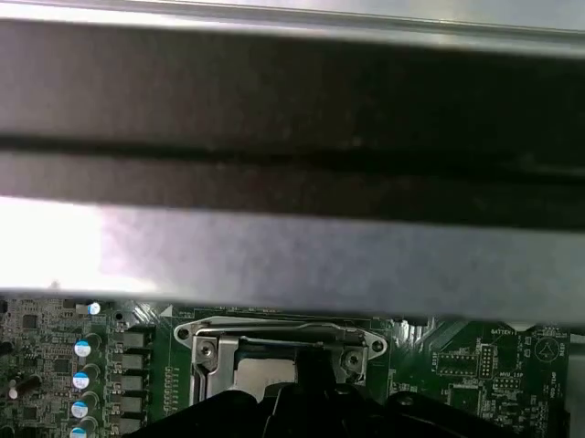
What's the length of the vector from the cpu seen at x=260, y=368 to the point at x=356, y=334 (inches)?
about 1.9 in

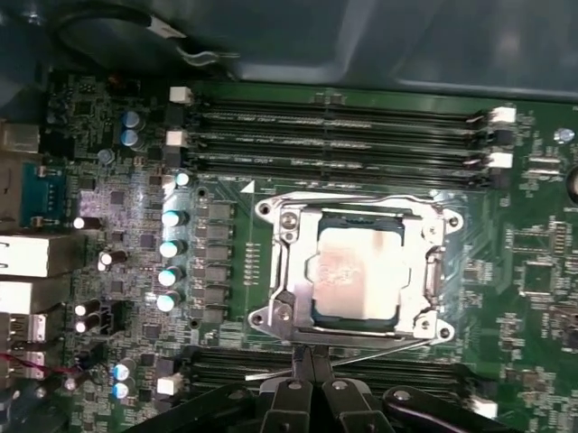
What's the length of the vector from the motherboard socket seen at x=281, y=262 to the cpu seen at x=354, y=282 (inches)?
about 1.5 in

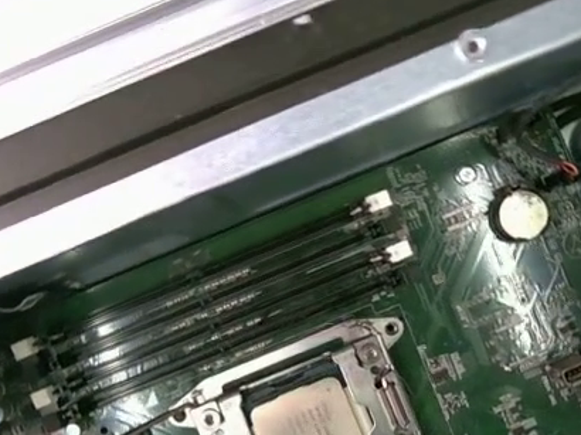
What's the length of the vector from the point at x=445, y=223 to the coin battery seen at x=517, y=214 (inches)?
about 1.1 in

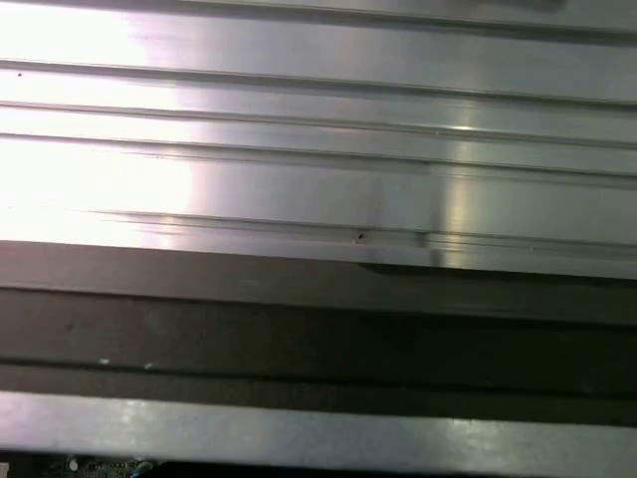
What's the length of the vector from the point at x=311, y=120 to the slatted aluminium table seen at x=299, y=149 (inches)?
about 0.7 in

